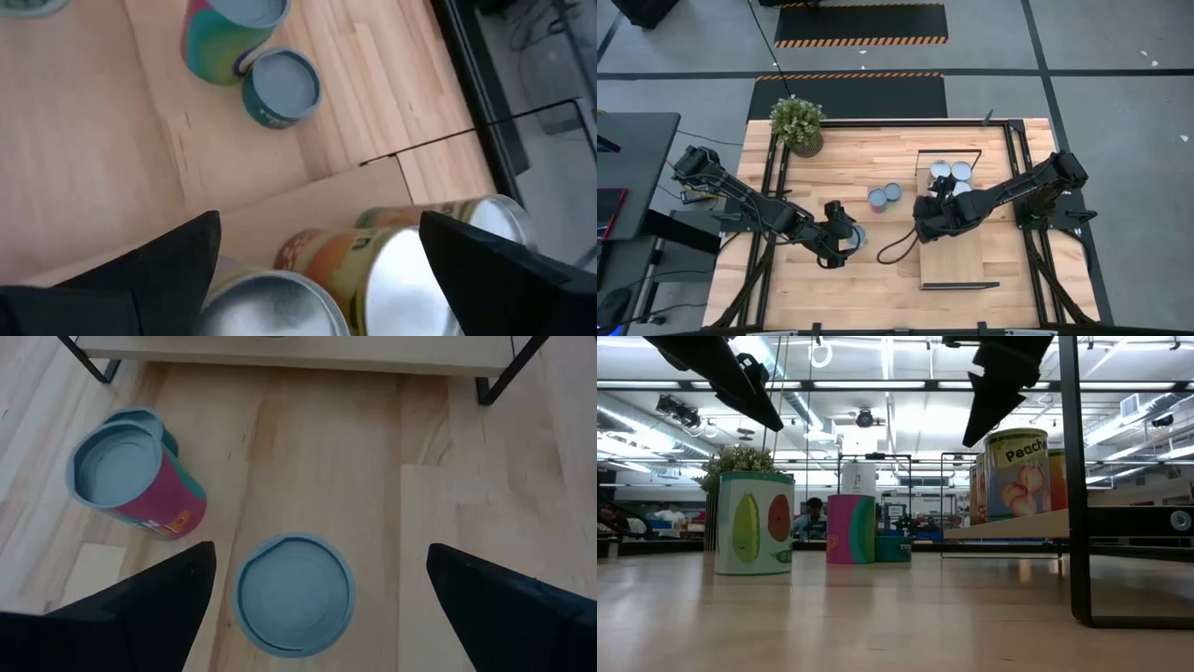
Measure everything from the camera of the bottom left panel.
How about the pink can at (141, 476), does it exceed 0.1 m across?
No.
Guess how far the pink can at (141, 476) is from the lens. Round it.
20 cm.
